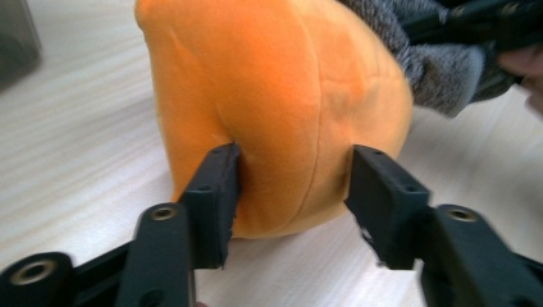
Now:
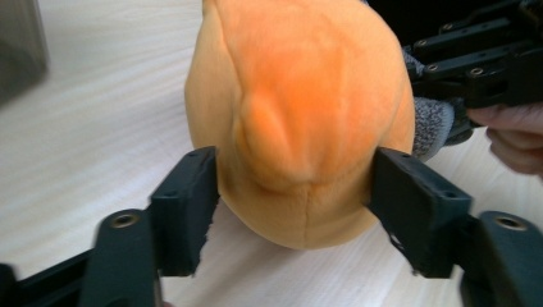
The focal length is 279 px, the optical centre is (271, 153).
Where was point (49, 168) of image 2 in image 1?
[44, 156]
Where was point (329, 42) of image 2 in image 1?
out of view
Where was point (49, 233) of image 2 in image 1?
[46, 222]
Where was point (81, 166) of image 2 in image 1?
[78, 153]
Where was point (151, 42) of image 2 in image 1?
hidden
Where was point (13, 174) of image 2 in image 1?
[7, 164]
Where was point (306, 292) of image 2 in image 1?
[326, 274]
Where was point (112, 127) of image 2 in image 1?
[109, 111]
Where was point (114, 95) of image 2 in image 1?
[110, 79]
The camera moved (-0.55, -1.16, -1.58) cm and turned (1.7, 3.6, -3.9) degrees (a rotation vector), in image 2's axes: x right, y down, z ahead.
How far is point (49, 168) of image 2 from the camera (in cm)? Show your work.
In image 1: (44, 156)
Lens distortion: small
Without the rotation = (44, 156) rotated by (-1.7, -3.6, 3.9) degrees = (13, 148)
Shift in x = 13 − 49 = -36 px
Pixels from centre = 13 − 271 = -258 px
Depth = (focal length × move right − pixels from centre × move ahead) ÷ shift = (279 × (-0.55) − (-258) × (-1.58)) ÷ (-36) = (-153.45 − 407.64) ÷ (-36) = -561.09 ÷ (-36) = 15.6 cm
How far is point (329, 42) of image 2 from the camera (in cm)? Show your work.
In image 1: out of view, so can't triangulate
Estimated depth ≈ 9.4 cm
